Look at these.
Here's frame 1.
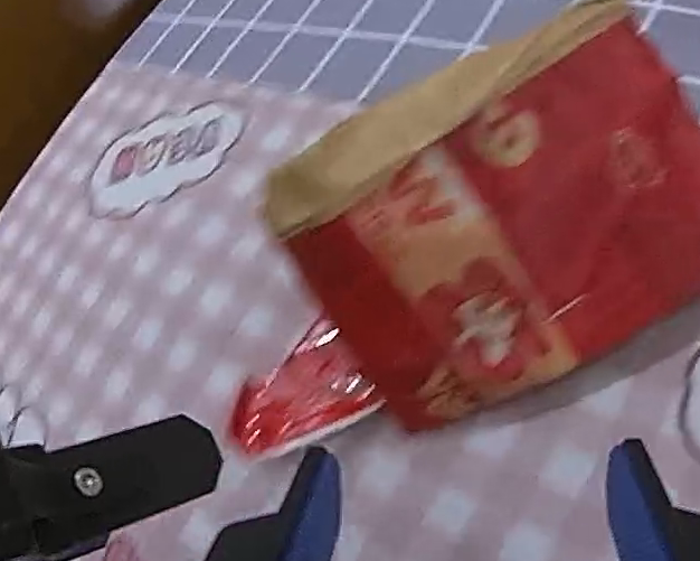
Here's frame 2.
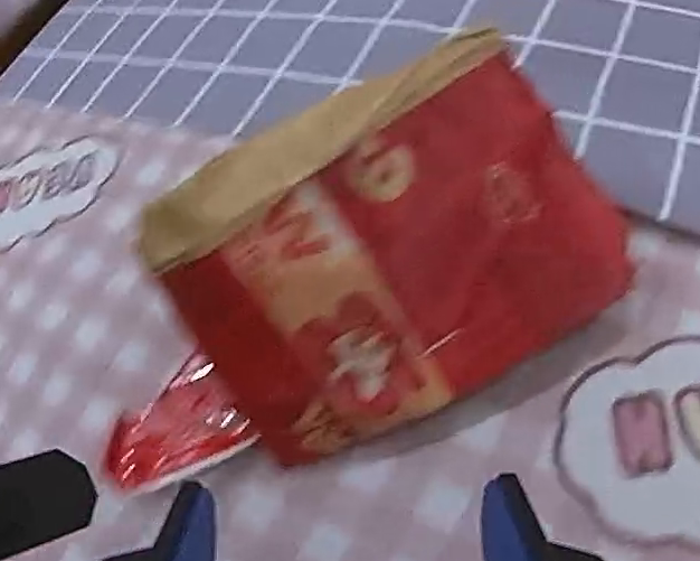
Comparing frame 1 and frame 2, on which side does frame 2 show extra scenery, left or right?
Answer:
Right
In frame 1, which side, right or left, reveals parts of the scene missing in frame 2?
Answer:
Left
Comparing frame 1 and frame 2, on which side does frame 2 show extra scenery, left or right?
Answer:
Right
